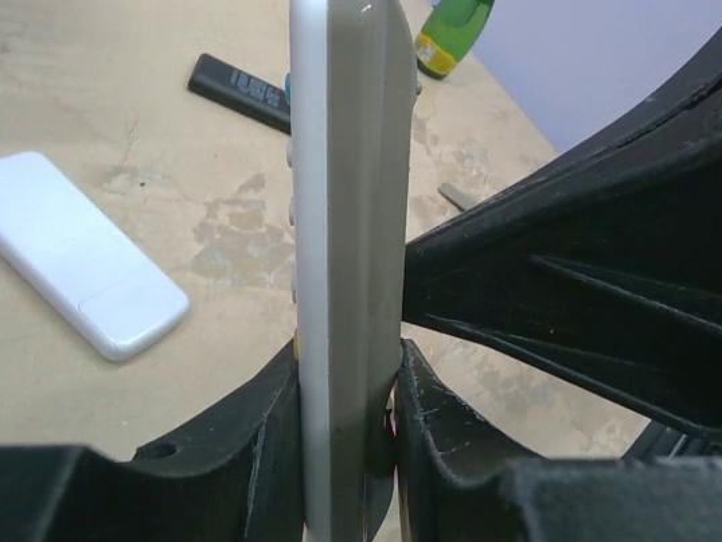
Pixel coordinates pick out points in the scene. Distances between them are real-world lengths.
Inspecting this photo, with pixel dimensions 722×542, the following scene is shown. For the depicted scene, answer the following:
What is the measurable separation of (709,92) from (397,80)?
2.49 inches

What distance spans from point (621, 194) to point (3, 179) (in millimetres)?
310

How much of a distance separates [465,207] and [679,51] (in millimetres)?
407

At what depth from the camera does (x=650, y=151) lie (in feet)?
0.307

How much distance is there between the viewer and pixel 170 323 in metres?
0.291

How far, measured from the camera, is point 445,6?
2.123 ft

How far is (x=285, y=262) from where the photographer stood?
0.376 meters

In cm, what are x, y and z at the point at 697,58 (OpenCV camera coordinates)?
(7.2, -4.6, 10.8)

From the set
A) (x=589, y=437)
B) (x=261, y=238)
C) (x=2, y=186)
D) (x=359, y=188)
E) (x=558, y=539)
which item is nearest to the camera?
(x=558, y=539)

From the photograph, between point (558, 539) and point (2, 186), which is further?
point (2, 186)

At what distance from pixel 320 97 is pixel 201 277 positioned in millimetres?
270

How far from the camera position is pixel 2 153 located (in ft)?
1.036

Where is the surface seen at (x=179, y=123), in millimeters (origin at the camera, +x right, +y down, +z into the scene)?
(-139, -114, 406)

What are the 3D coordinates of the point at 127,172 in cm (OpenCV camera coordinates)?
(-15.5, -6.5, 35.3)

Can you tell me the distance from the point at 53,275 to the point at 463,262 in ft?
0.783

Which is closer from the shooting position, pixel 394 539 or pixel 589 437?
pixel 394 539

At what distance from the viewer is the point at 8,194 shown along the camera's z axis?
0.284 meters

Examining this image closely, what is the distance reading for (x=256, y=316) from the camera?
0.337 m

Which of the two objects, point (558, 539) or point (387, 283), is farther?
point (387, 283)

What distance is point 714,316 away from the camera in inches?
3.84

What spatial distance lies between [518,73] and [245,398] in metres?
0.863

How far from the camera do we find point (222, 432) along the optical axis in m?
0.083

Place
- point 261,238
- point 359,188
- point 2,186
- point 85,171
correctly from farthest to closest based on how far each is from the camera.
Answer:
1. point 261,238
2. point 85,171
3. point 2,186
4. point 359,188
